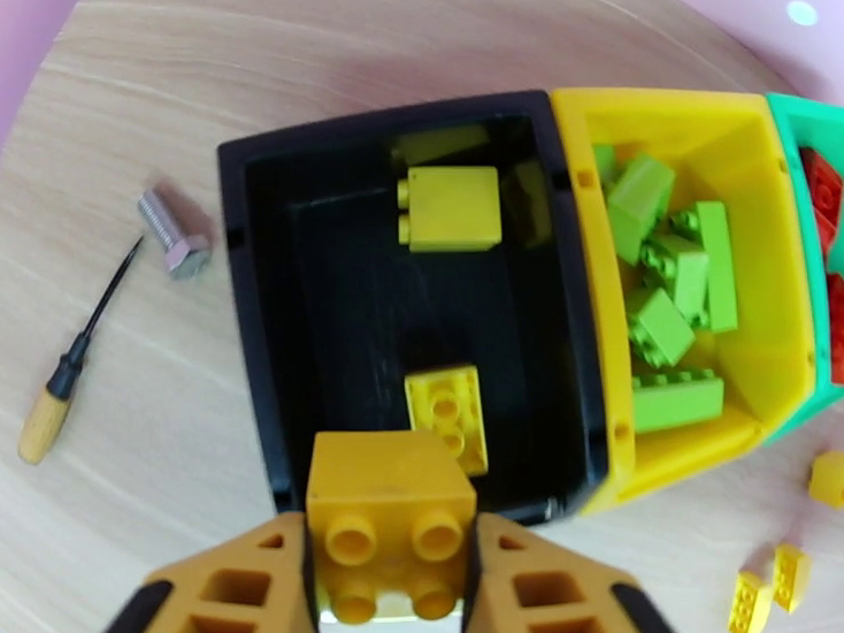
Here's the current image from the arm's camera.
Should a gripper that must stay clear of the yellow brick located at (443, 398) avoid moving left from the metal bolt located at (188, 253), as seen by the camera? no
If I put my fingers on the left side of the metal bolt located at (188, 253), from the camera's view, are they between the metal bolt located at (188, 253) and the yellow brick located at (443, 398)? no
